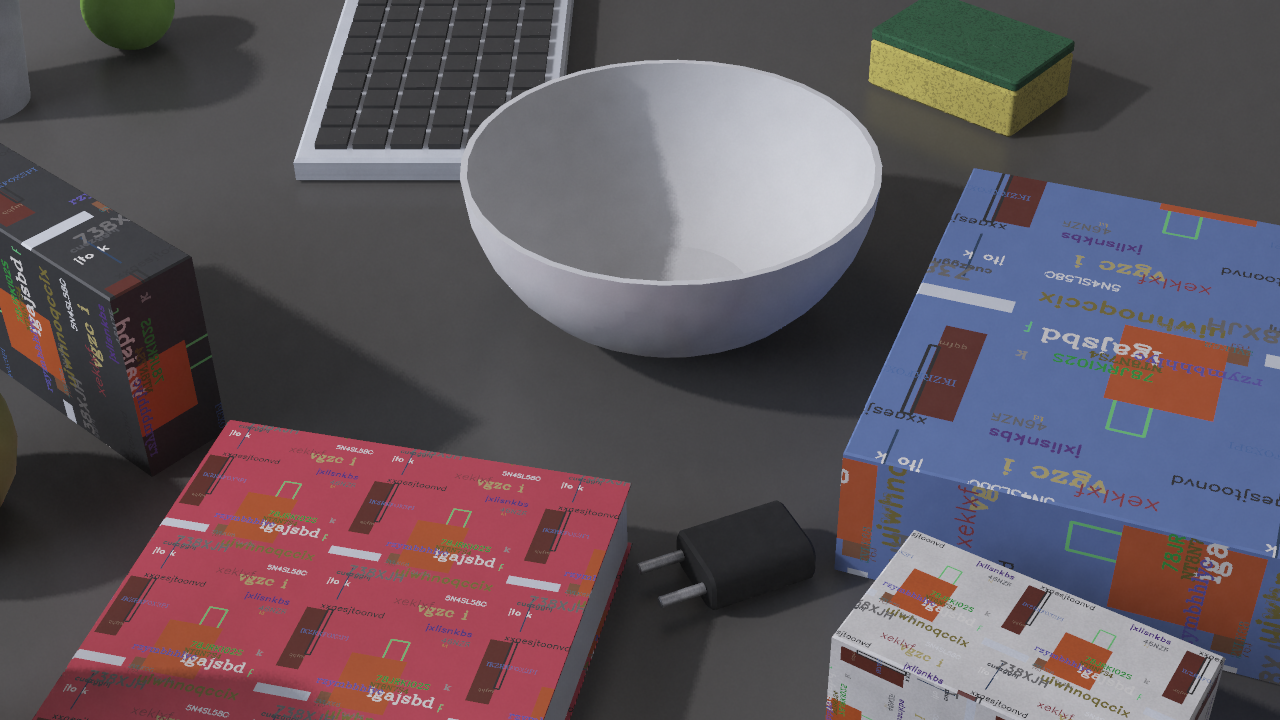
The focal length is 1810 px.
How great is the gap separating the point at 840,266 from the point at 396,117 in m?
0.288

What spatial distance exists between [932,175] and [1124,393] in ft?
0.839

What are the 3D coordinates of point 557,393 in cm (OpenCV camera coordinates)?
(-3.5, 1.4, 77.3)

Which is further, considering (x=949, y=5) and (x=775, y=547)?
(x=949, y=5)

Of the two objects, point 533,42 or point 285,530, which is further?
point 533,42

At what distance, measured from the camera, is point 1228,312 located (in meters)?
0.713

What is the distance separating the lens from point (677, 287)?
710 millimetres

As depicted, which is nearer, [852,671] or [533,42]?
[852,671]

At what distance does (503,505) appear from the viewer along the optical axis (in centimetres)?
67.1

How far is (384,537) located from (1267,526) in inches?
12.22

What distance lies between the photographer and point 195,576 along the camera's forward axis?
644 mm

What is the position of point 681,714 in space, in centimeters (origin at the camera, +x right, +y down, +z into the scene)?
(1.5, 12.4, 63.2)

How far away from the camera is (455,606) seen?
63.1 centimetres

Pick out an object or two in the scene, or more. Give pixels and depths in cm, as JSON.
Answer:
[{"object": "sponge", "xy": [971, 63], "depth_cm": 92.7}]

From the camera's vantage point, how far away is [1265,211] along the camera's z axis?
876mm

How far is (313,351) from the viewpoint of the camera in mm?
798

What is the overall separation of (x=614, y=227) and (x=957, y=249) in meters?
0.180

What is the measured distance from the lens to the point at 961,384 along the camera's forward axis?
26.76 inches
